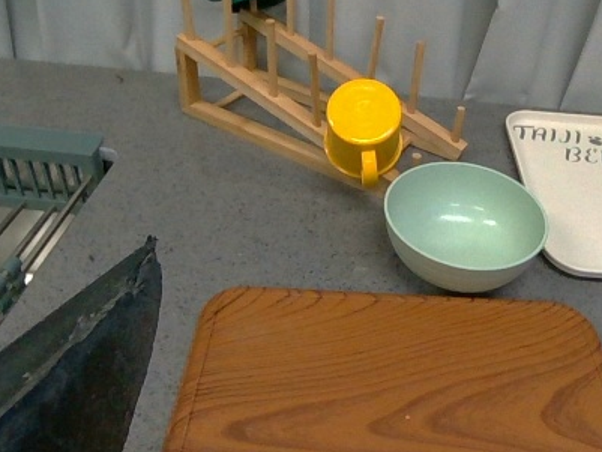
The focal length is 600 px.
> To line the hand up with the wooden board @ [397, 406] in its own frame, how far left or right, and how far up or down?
right: 2.1 centimetres, then down: 27.1 centimetres
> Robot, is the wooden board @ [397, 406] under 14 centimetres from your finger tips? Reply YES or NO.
NO
